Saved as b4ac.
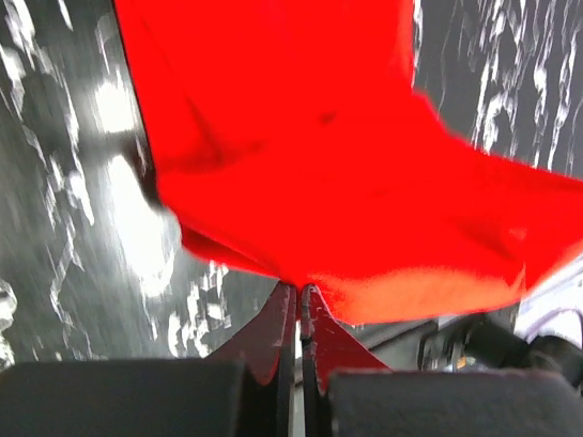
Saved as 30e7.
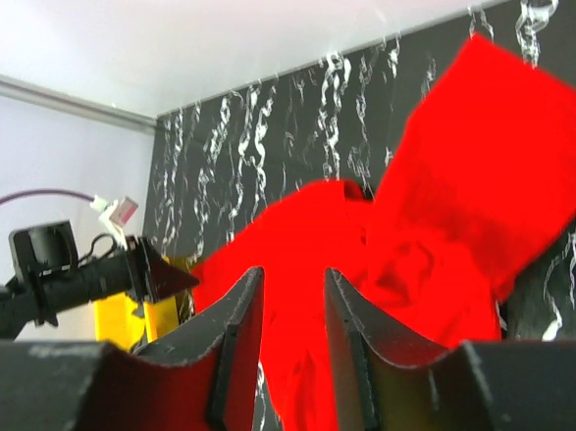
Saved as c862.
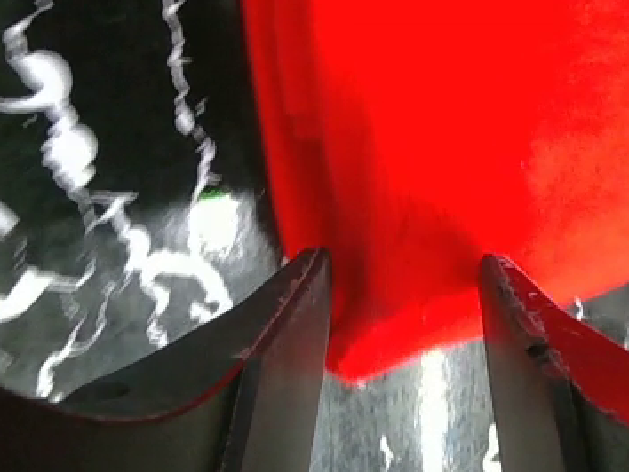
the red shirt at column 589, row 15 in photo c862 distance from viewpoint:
0.15 m
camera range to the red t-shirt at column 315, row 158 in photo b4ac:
0.29 m
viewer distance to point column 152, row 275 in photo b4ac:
0.30 m
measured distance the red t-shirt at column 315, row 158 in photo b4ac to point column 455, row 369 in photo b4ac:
0.40 m
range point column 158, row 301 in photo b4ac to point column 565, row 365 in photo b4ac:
0.42 m
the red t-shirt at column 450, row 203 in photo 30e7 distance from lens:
0.33 m
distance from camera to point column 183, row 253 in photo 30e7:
0.69 m
